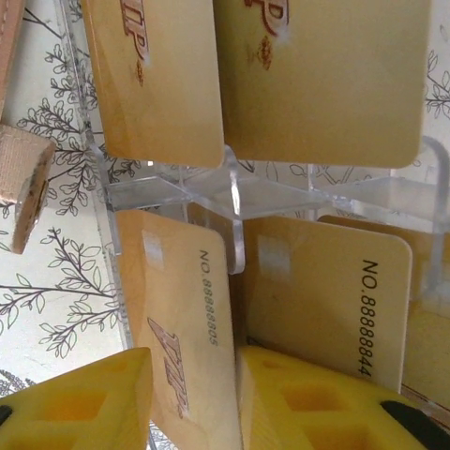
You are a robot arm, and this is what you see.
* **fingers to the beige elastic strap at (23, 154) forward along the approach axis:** 38 millimetres
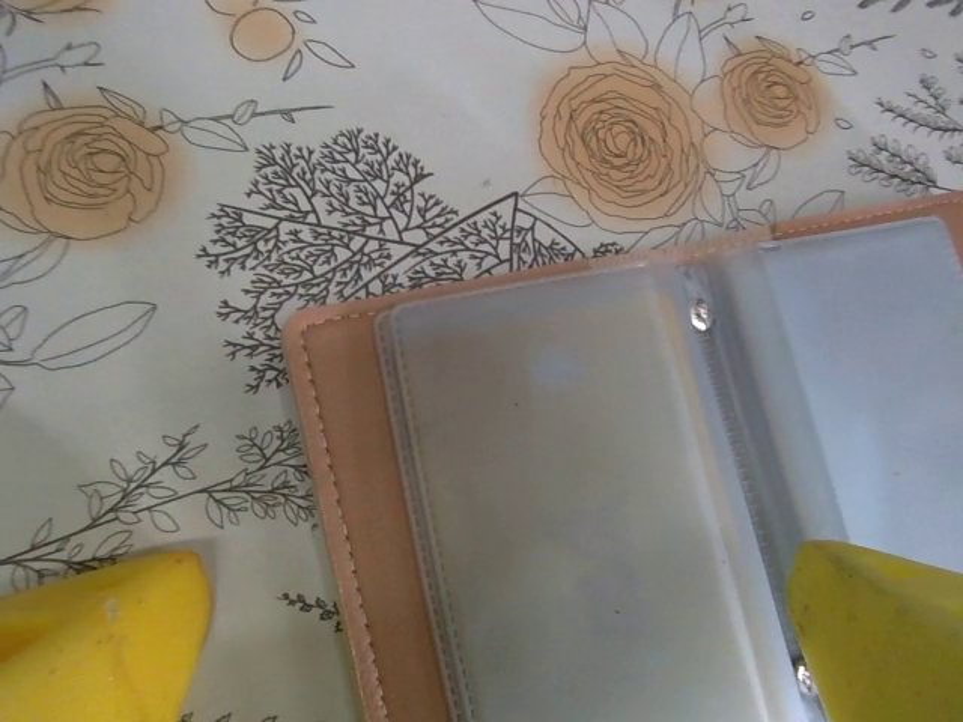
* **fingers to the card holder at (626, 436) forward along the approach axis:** 23 millimetres
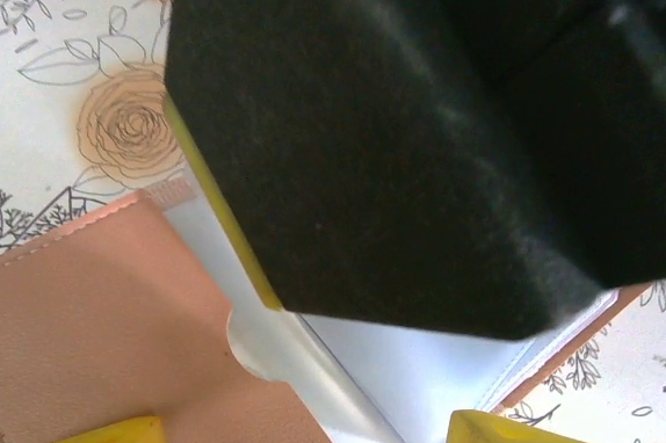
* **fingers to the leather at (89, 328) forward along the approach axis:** 18 millimetres
